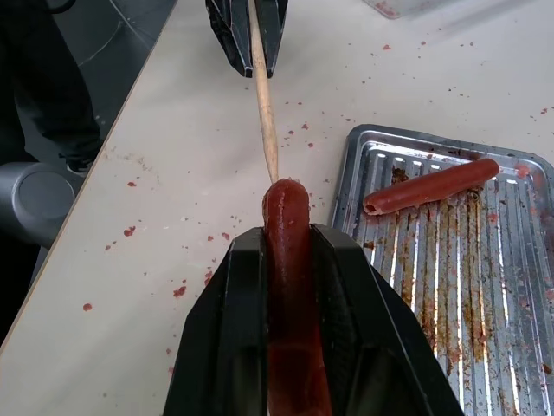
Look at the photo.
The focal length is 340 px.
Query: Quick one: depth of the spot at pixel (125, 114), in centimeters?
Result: Somewhere near 26.3cm.
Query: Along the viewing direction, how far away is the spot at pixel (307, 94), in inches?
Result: The camera is 10.8in from the spot at pixel (307, 94).
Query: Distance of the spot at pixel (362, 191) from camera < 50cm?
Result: yes
